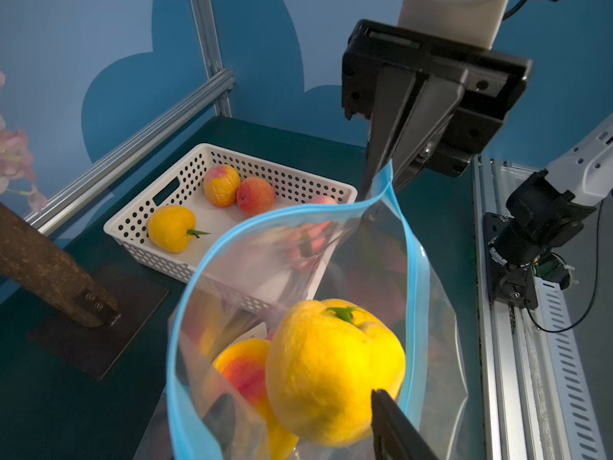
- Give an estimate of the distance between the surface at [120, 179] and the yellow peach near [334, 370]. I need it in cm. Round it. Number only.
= 58
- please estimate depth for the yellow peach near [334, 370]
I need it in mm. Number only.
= 101
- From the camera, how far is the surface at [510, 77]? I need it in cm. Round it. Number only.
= 14
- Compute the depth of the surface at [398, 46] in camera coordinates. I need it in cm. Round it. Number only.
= 15
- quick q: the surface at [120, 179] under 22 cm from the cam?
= no
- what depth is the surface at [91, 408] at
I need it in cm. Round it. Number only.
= 30
